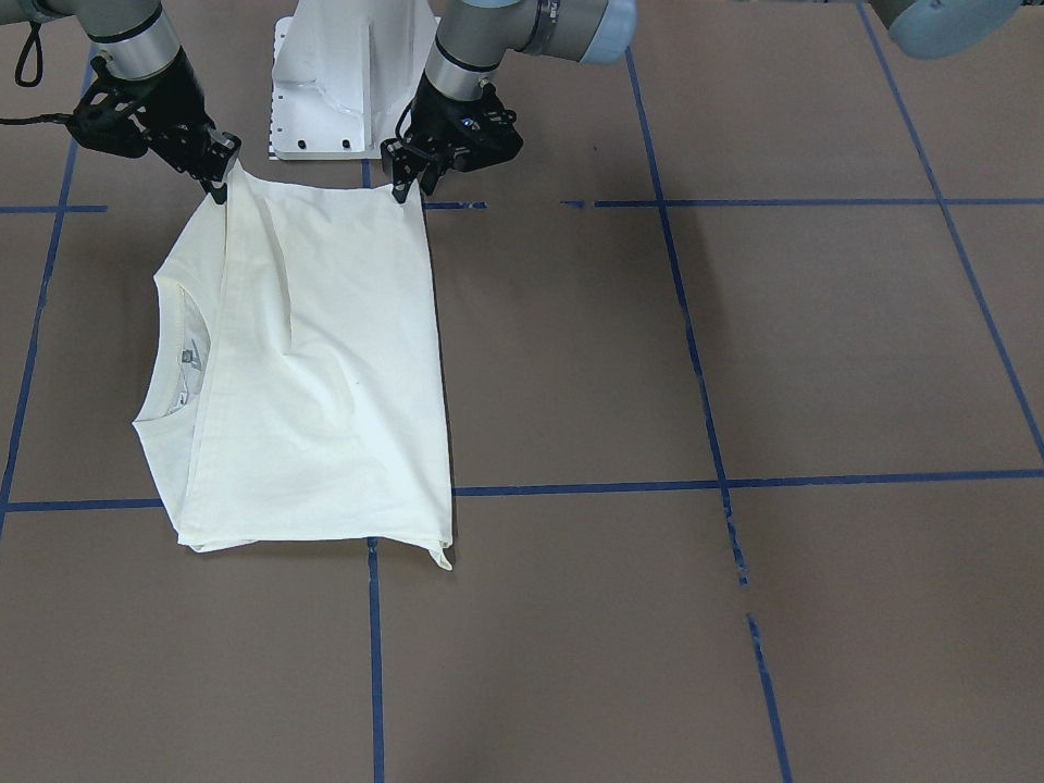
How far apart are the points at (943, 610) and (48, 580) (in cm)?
95.3
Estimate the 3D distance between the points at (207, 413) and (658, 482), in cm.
51.9
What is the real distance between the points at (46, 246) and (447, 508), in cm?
60.9
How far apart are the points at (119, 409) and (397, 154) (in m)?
0.435
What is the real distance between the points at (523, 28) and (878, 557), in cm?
68.0
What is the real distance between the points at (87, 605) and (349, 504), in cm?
28.7
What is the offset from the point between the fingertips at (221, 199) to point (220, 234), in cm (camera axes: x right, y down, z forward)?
0.0, 4.2, -0.5
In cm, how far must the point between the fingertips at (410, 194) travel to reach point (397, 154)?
11.5
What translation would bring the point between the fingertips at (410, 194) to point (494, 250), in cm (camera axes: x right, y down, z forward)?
10.9, 7.7, -1.3
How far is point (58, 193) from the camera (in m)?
0.978
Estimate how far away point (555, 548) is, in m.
0.817
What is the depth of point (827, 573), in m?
0.817
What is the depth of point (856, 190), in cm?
105.7
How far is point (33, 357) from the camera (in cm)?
88.4
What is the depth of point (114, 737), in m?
0.723
